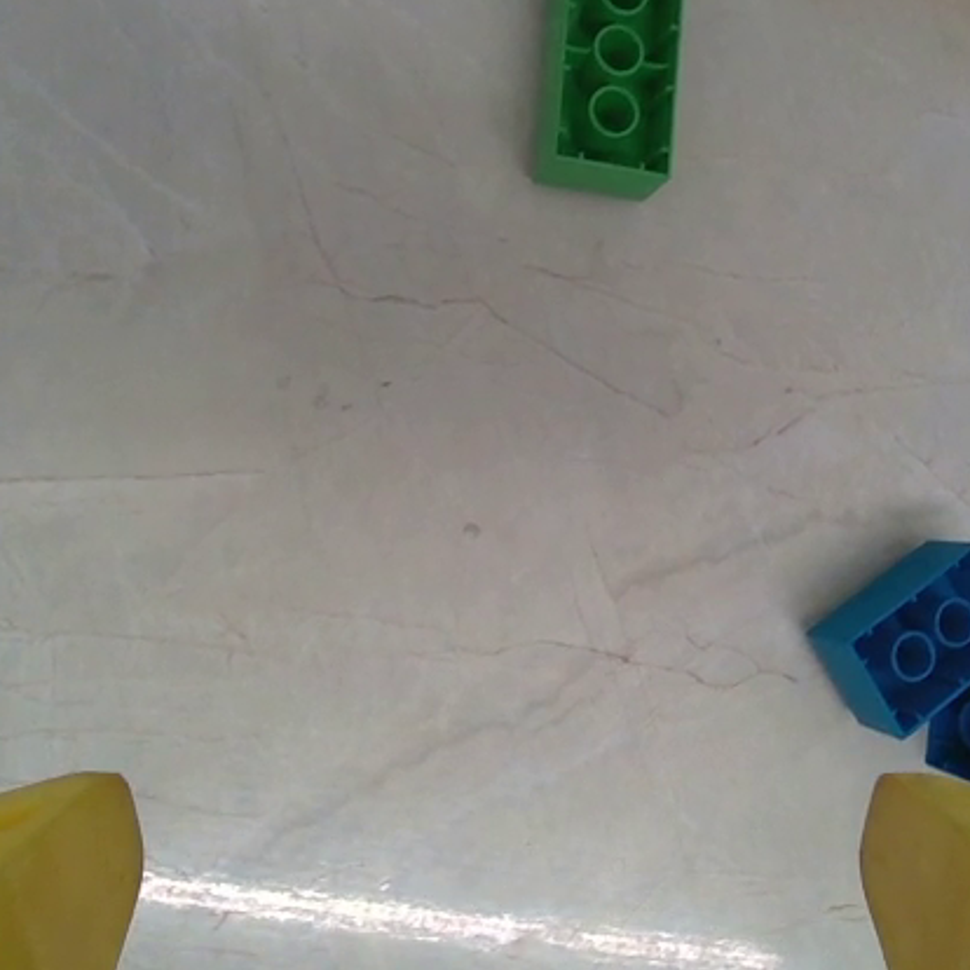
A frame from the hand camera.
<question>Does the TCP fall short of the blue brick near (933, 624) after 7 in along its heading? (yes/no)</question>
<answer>no</answer>
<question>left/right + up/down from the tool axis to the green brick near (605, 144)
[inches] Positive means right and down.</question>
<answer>[1.1, -1.8]</answer>
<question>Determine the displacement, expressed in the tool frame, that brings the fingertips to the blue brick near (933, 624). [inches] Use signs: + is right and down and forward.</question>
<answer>[4.6, 2.8, 5.3]</answer>
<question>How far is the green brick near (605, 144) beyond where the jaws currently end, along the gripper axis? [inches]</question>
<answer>7.0</answer>
